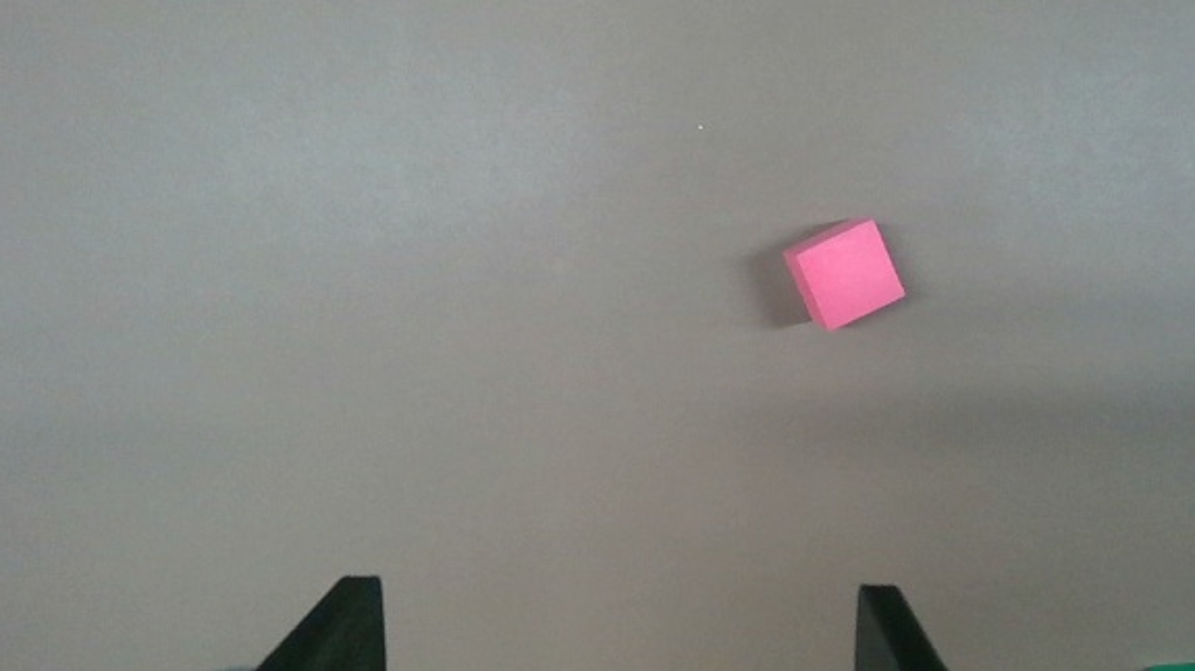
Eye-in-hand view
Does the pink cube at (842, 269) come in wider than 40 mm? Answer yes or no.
Yes
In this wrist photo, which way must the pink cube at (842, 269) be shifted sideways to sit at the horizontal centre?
Left
